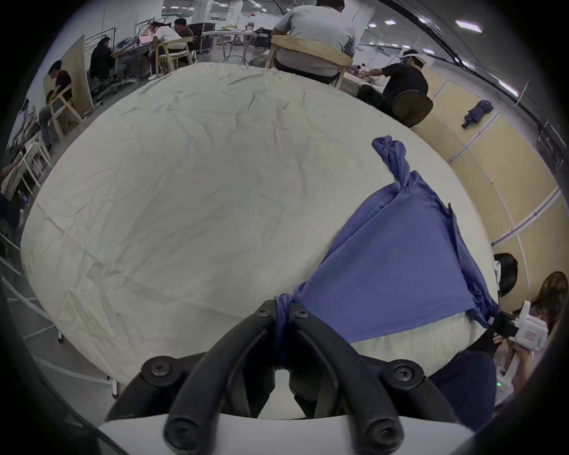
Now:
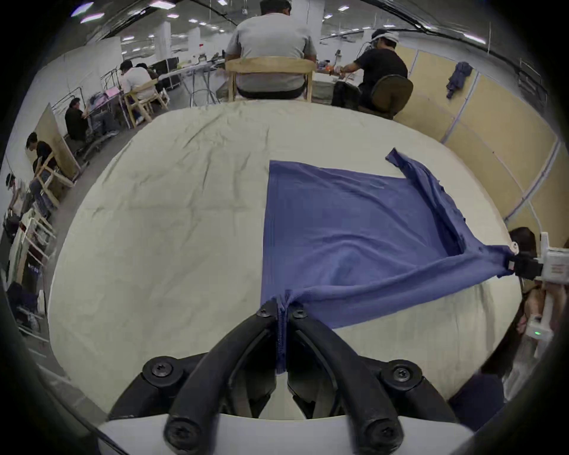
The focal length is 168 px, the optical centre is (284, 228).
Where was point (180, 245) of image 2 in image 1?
[223, 136]
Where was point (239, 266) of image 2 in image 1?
[278, 160]
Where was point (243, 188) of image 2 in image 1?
[284, 118]
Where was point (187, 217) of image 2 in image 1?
[232, 122]
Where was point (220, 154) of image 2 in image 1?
[264, 95]
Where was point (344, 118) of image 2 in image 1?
[367, 109]
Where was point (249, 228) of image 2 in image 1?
[289, 141]
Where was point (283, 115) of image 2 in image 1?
[316, 89]
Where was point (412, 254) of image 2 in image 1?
[414, 203]
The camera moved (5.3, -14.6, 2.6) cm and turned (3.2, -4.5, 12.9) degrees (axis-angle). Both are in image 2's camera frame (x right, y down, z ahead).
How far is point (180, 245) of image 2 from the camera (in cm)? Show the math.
Match in image 1: (223, 136)
Lens distortion: too large to triangulate
Depth ≈ 24.0 cm
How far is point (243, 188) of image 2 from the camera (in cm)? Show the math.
Match in image 1: (284, 118)
Lens distortion: too large to triangulate
Depth ≈ 31.4 cm
